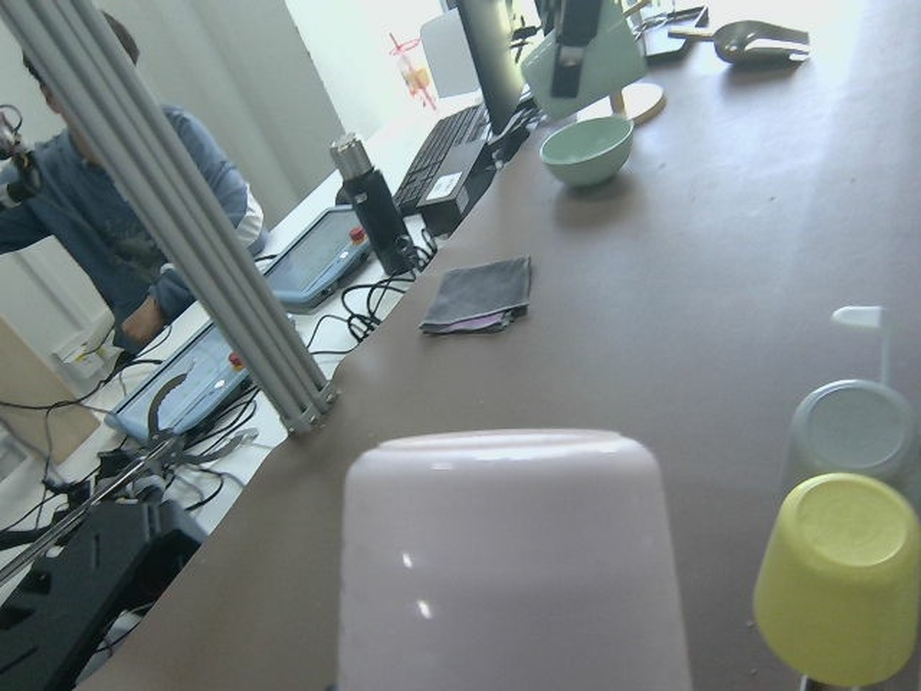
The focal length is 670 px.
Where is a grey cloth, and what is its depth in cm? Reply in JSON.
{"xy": [475, 294], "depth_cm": 91.9}
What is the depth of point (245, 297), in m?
0.70
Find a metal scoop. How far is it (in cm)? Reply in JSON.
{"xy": [740, 42], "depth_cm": 111.8}
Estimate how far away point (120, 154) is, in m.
0.60
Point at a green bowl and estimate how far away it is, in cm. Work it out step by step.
Pixel: (596, 161)
Edges: (542, 160), (630, 145)
Size in the image = √((630 − 542)² + (160 − 145)²) = 89 px
Actual size ≈ 13.7 cm
Depth = focal length × actual size ÷ size in the image = 670 × 13.7 ÷ 89 = 103.1 cm
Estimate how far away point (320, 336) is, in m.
1.12
